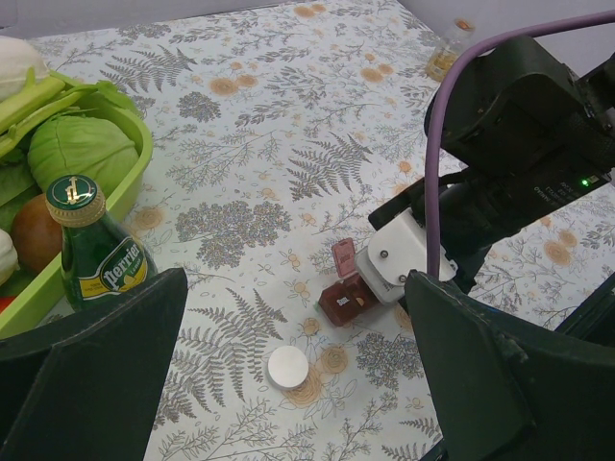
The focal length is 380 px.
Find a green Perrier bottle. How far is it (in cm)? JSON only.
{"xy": [106, 261], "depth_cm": 24.1}
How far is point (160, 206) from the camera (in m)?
0.424
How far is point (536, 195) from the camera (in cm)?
24.5
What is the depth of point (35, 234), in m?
0.312
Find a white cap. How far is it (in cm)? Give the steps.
Position in the image: (286, 365)
Endpoints: (287, 346), (287, 389)
Apparent span = 389 − 346 = 43 px
True span ≈ 3.9 cm
Distance = focal length × true span / apparent span = 380 × 3.9 / 43 = 34.5 cm
